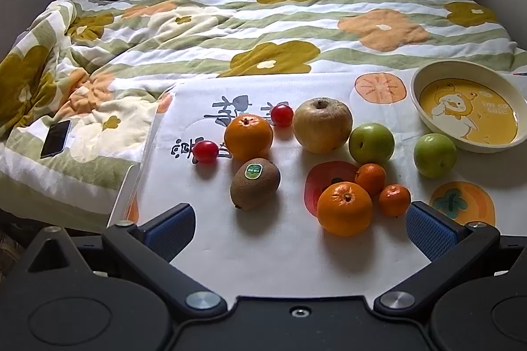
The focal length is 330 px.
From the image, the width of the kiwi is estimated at 0.042 m.
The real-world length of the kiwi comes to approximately 0.062 m.
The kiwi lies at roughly 0.347 m from the camera.
